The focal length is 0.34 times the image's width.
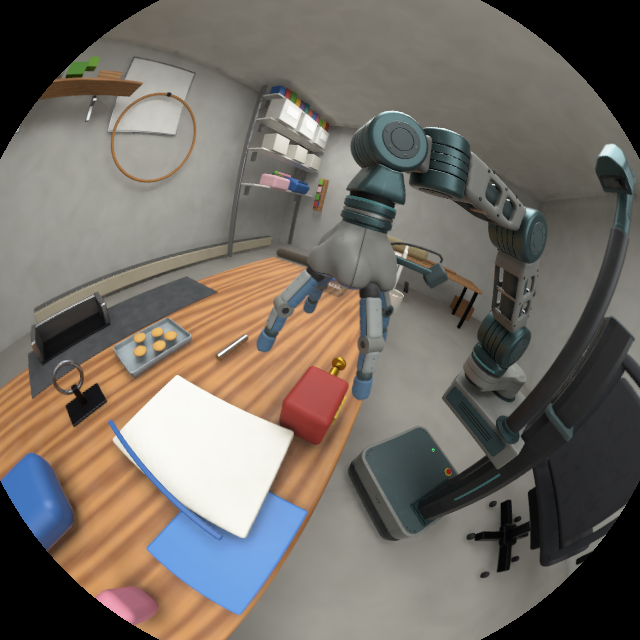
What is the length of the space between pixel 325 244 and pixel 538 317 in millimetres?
3905

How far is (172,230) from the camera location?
7.440 feet

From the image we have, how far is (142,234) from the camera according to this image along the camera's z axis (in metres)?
1.86

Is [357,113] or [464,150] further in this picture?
[357,113]

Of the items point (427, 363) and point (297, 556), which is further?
point (427, 363)

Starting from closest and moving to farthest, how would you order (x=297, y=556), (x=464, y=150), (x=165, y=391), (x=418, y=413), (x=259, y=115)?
(x=464, y=150), (x=165, y=391), (x=297, y=556), (x=418, y=413), (x=259, y=115)

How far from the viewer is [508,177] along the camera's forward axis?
2.28m

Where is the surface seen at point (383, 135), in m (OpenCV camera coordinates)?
(0.059, -0.171, 0.142)

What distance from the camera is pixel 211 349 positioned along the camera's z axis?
1.660 ft

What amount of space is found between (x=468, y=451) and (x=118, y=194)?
4.03 meters

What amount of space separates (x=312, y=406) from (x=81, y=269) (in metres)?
2.79

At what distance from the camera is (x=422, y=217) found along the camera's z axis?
350.8 cm

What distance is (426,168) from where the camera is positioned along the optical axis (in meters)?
0.17

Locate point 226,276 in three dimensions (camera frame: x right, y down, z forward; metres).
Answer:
(-0.421, -0.196, 0.896)

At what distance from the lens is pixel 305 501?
0.26 m

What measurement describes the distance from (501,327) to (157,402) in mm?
731

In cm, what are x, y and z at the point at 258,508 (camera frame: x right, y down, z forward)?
(-8.6, 26.4, 21.2)

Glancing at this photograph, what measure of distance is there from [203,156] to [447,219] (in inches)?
167.05

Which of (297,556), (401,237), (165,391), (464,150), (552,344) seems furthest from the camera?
(401,237)

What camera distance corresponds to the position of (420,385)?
1678 mm

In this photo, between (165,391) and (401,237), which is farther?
(401,237)

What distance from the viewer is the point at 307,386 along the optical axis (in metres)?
0.37

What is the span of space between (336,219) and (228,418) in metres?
4.53
